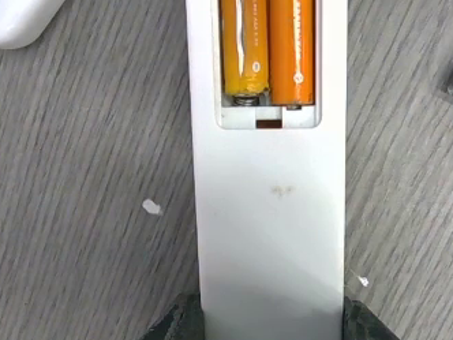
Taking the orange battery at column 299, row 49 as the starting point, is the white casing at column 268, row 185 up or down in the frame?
down
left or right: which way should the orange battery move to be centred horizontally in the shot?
left
